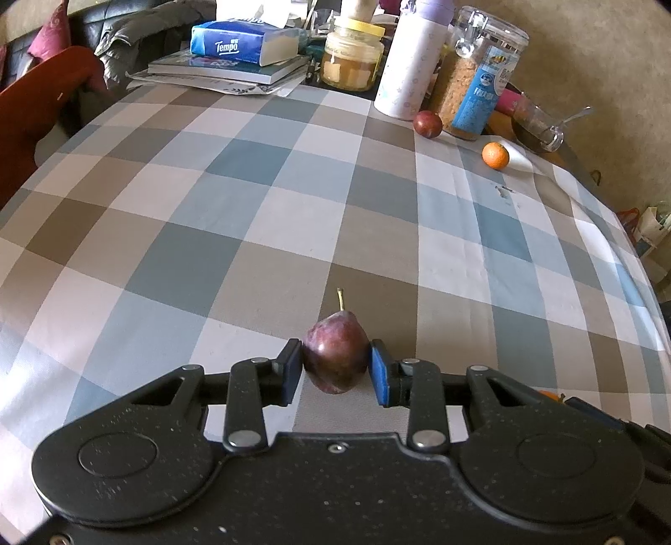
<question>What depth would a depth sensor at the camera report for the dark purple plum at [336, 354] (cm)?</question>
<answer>The camera sees the dark purple plum at [336, 354] at a depth of 13.1 cm.</answer>
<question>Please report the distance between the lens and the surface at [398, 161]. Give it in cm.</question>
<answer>The camera is separated from the surface at [398, 161] by 30.9 cm.</answer>
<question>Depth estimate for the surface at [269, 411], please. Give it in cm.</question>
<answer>From the lens, the surface at [269, 411] is about 14.6 cm away.</answer>
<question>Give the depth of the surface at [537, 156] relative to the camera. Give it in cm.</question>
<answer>The camera's distance to the surface at [537, 156] comes out to 40.0 cm.</answer>
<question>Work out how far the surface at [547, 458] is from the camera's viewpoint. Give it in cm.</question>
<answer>The camera depth at the surface at [547, 458] is 4.5 cm.</answer>
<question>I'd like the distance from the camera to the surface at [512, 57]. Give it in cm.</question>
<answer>Measured from the camera, the surface at [512, 57] is 28.1 cm away.</answer>
